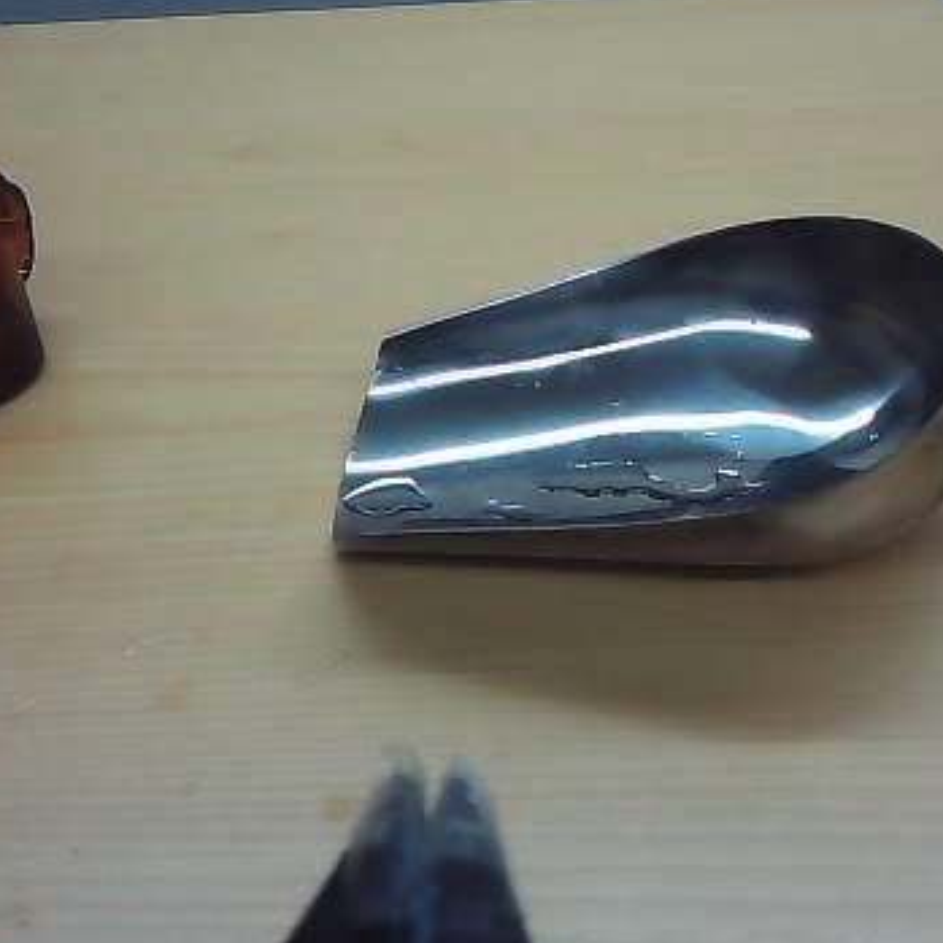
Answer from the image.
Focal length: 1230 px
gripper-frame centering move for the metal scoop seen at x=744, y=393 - 5.7 cm right and 10.5 cm down
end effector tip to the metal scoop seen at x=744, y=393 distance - 23.9 cm
